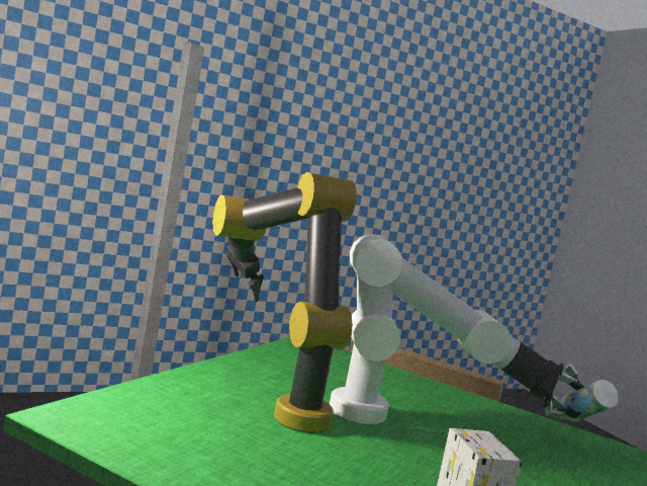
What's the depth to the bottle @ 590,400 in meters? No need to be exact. 1.3 m.
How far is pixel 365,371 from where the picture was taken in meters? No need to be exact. It's about 1.3 m away.
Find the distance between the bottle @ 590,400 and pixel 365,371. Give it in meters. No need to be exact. I get 0.5 m.
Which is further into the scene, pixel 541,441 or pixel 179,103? Pixel 179,103, by depth.
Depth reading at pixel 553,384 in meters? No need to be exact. Its depth is about 1.4 m.
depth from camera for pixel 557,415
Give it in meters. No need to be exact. Maybe 1.4 m.
